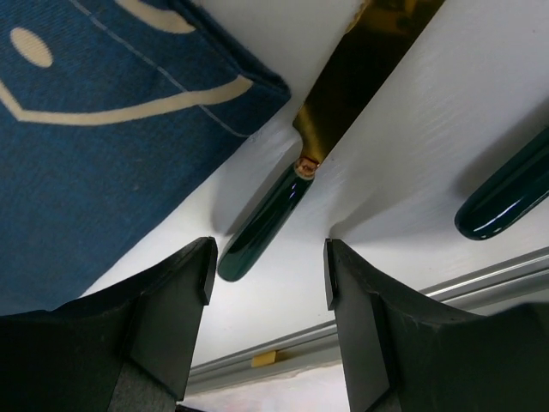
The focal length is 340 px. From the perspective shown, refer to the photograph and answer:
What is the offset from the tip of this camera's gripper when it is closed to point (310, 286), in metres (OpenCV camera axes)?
(0.021, 0.025, 0.031)

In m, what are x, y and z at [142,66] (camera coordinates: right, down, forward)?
(-0.039, -0.038, 0.094)

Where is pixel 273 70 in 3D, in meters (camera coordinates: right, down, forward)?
(-0.003, -0.038, 0.095)

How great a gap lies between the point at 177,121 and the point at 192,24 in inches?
1.29

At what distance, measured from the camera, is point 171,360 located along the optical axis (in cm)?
9.9

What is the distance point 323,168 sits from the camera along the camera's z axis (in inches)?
4.69

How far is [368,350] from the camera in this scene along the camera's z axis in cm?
8.2

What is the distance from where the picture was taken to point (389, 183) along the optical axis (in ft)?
0.40

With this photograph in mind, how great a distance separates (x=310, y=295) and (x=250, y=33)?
141 millimetres

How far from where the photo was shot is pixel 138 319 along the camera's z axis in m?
0.08

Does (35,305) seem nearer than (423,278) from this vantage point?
No

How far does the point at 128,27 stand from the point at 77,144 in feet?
0.18

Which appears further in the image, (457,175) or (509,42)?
(457,175)

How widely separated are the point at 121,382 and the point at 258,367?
0.26 m

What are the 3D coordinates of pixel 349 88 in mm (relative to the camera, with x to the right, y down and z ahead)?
(19, -33, 96)

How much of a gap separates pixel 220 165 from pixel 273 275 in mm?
78

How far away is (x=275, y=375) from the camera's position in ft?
0.95

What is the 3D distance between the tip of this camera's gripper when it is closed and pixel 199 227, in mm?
33

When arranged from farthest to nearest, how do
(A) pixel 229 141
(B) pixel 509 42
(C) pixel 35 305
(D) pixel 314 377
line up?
(D) pixel 314 377 → (C) pixel 35 305 → (A) pixel 229 141 → (B) pixel 509 42

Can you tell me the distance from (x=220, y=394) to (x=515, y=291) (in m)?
0.30

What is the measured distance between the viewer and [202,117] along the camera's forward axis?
0.10m

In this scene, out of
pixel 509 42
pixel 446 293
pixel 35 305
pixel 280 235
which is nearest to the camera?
pixel 509 42

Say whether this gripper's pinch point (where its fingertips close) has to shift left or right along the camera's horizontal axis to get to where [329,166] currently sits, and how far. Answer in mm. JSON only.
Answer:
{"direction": "right", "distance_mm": 23}

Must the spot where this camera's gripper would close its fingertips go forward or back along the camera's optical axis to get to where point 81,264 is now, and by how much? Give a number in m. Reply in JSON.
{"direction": "forward", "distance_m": 0.034}

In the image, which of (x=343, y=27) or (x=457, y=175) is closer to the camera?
(x=343, y=27)

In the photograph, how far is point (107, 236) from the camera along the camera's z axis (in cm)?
16.0

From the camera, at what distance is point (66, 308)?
0.07 meters
